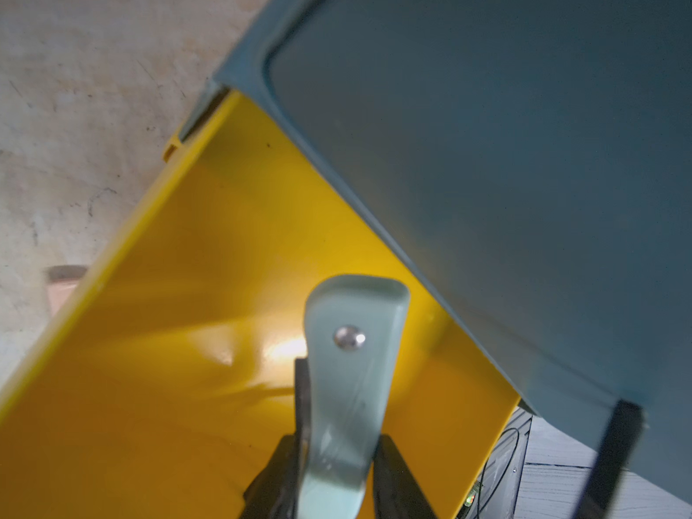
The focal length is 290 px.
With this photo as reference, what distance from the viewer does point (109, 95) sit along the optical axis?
14.3 cm

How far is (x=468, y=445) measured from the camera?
15.9 centimetres

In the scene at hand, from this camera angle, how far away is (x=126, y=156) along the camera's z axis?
15.1cm

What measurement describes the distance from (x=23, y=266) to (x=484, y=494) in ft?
2.162

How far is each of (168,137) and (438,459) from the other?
0.742 feet

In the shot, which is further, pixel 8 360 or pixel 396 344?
pixel 8 360

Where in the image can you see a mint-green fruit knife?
(351, 361)

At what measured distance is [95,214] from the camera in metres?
0.147

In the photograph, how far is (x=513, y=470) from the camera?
1.839 ft

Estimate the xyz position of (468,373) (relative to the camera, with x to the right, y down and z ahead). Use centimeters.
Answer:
(7.3, 6.4, 18.1)

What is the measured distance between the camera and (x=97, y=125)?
0.142m

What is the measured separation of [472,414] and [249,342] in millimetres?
129

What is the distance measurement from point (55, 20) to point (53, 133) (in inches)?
1.78

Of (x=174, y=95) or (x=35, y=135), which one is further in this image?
(x=174, y=95)

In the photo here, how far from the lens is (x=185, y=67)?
0.161 m

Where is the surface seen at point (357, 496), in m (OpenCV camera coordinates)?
(0.003, 0.062, 0.080)

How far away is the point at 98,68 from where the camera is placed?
13.9 centimetres

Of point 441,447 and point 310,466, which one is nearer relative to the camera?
point 310,466
